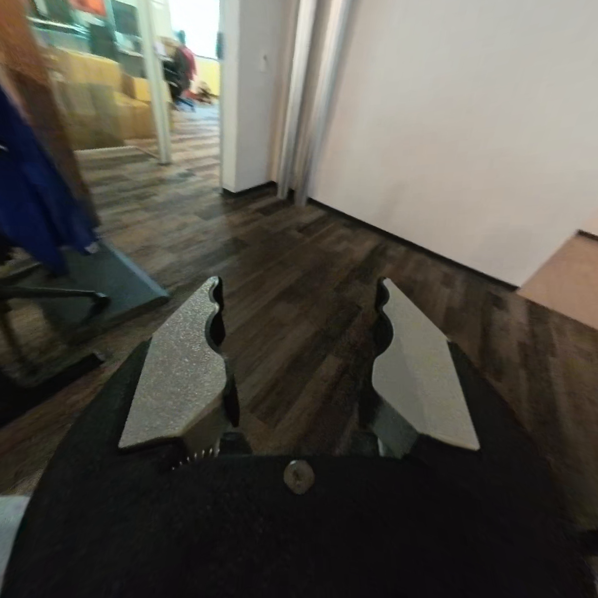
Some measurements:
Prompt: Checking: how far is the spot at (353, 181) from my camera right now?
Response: Approx. 253.0 centimetres

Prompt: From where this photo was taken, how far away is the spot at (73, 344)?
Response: Approx. 119.9 centimetres

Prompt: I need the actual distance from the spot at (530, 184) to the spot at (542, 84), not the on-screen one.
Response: Approx. 59.5 centimetres

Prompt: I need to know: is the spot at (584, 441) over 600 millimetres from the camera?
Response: Yes

